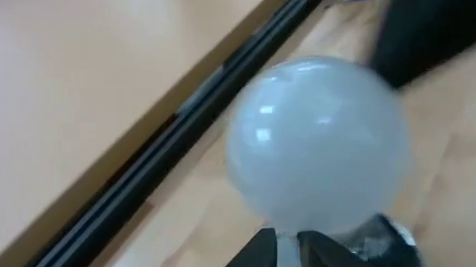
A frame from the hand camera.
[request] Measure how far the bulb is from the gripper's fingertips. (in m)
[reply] ~0.032 m.
